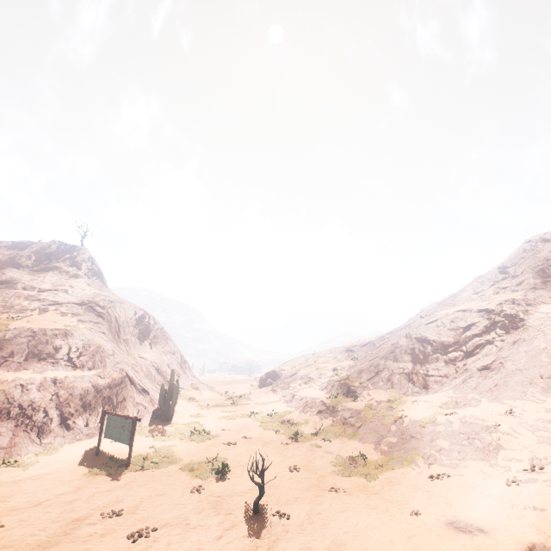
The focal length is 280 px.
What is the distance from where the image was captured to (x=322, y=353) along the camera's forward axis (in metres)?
51.6

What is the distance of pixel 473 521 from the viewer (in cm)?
814

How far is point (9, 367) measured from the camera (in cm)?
1767

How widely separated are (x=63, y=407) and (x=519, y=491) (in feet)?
73.7

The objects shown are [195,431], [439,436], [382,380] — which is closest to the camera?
[439,436]

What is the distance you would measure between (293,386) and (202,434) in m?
19.2

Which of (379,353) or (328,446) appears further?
(379,353)

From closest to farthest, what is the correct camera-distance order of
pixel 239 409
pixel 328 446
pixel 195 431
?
pixel 328 446, pixel 195 431, pixel 239 409

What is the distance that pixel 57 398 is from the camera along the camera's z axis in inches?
666

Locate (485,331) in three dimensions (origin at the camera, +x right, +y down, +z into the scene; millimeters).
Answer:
(16657, 4412, 21891)

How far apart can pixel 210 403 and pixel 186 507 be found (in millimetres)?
23789

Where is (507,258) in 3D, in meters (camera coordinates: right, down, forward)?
(30.08, -2.18, 35.72)

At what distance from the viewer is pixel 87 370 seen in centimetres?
2039

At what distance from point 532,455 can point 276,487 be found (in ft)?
33.2

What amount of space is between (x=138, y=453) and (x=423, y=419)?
53.3ft

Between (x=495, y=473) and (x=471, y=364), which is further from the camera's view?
(x=471, y=364)

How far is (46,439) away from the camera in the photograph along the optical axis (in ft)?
49.7

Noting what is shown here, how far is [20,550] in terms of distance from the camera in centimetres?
761

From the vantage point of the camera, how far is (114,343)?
91.9ft

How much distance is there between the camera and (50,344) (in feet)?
66.3

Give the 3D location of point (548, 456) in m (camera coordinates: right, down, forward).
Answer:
(10.17, 6.74, 10.25)

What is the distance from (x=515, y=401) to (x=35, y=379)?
89.9ft

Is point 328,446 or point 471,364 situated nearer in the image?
point 328,446
